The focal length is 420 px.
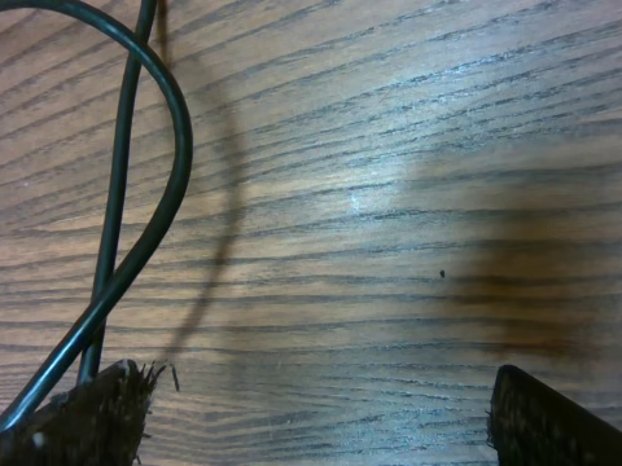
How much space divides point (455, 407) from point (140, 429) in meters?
0.081

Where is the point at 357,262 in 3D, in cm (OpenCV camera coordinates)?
(1.3, 0.8, 12.0)

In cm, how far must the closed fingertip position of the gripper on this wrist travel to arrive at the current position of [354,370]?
3.2

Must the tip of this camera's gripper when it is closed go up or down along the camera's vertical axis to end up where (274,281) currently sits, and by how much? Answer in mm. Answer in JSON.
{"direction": "up", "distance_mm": 20}

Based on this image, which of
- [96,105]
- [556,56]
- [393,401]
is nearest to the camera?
[556,56]

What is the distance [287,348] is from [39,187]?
0.109 m

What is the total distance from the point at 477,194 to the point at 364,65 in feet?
0.151

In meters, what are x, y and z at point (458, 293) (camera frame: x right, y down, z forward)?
(0.040, 0.016, 0.112)

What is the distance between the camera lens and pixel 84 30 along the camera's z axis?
14.2 cm

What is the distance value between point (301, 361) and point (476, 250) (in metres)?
0.062

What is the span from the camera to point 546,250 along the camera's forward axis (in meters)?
0.104

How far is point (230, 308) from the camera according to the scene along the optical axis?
13.6 centimetres

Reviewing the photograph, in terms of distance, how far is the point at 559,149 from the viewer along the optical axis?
100 millimetres

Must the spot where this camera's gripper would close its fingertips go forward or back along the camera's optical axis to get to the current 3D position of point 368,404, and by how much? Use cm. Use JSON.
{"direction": "forward", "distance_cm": 2.9}

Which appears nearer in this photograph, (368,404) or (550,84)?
(550,84)

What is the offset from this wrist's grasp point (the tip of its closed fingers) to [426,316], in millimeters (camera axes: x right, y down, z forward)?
(29, -11, 21)

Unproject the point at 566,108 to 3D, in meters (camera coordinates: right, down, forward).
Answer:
(0.062, -0.030, 0.099)

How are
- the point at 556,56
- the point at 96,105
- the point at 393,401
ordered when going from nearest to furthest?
the point at 556,56 < the point at 393,401 < the point at 96,105

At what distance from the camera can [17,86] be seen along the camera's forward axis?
0.506 ft

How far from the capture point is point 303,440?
0.436 feet

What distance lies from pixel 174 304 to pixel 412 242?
0.082 m

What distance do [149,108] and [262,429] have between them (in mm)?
111

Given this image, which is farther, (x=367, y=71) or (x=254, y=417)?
(x=254, y=417)

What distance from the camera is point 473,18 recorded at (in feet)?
0.338

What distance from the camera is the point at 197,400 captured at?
145mm

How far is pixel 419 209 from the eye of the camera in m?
0.113

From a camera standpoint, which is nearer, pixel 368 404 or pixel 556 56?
pixel 556 56
